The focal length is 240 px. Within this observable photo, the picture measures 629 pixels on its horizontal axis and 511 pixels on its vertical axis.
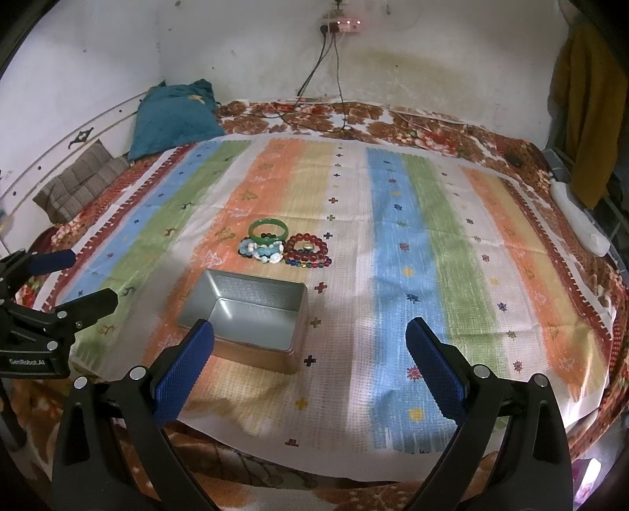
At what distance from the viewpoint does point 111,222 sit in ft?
1.536

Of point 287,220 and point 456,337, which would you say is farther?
point 287,220

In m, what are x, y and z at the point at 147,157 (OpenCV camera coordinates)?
(-0.632, -0.377, 0.699)

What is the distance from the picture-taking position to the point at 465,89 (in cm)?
74.1

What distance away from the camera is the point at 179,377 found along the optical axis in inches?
2.85

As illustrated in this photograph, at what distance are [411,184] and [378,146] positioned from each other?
0.829 feet

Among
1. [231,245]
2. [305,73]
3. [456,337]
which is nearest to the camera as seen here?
[456,337]

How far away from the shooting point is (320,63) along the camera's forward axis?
0.816 meters

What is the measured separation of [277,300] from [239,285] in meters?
0.055

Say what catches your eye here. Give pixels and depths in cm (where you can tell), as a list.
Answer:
- dark red bead bracelet [308,249]
- floral bedspread [432,133]: 80.1 cm
- pale blue-and-white bead bracelet [262,252]
- empty silver tin box [248,318]: 31.5 cm
- green bangle [267,231]

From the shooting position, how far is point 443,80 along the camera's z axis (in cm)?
74.7

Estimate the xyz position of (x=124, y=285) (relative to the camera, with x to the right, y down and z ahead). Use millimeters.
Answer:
(-345, 52, 337)

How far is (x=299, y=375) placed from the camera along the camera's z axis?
0.869ft

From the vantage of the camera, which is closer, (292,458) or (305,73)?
(292,458)

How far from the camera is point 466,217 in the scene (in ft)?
1.617

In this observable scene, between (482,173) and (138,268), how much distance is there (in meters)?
1.035

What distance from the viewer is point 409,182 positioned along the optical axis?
0.581 meters

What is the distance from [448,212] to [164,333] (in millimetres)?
609
